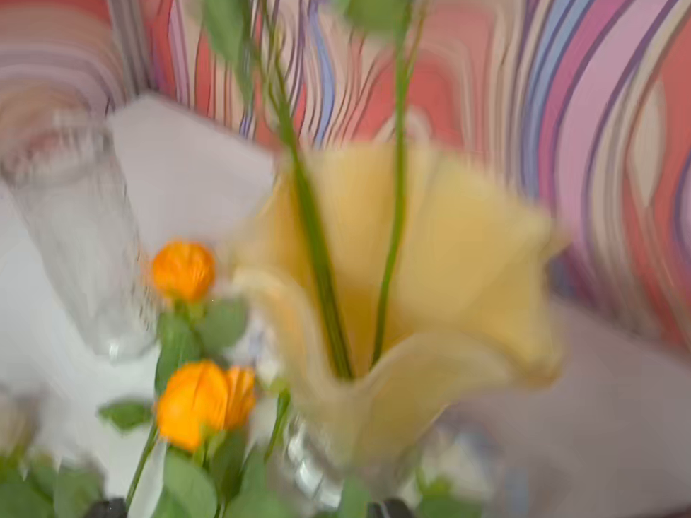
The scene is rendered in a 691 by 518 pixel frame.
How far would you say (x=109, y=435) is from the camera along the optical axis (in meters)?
0.365

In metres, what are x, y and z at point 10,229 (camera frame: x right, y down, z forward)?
(-0.395, -0.033, 0.496)

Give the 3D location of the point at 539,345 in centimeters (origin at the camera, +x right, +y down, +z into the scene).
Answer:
(6.7, 2.9, 18.7)

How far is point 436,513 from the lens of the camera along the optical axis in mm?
301

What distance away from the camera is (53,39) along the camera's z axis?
0.587 meters

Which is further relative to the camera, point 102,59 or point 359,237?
point 102,59

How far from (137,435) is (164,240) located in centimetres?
21.2

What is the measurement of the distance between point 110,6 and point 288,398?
59.7 cm

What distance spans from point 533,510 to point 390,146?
10.81 inches

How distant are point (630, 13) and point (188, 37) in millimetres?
514

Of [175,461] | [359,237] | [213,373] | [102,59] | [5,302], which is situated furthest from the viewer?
[102,59]

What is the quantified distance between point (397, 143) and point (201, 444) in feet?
0.787

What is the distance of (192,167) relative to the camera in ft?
1.952

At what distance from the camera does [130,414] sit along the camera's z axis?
35.6 cm

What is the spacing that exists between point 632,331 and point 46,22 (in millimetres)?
769

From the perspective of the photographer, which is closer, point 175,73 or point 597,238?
point 597,238

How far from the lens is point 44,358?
40.0 centimetres

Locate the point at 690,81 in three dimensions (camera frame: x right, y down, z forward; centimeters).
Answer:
(24.4, -12.1, 40.1)

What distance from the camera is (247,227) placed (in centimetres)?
21.4

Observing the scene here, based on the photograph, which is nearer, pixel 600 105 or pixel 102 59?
pixel 600 105

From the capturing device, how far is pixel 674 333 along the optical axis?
20.22 inches

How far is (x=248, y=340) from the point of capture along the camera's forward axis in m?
0.437

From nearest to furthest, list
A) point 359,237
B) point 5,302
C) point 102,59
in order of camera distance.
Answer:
point 359,237
point 5,302
point 102,59
